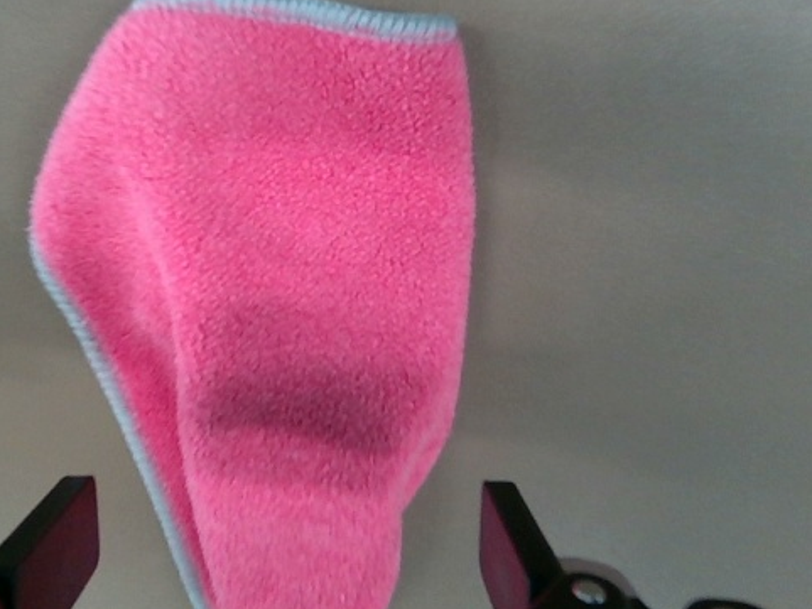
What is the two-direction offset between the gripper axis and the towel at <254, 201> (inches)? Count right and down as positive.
-0.4, -2.9
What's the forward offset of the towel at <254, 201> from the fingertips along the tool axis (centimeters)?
1.2
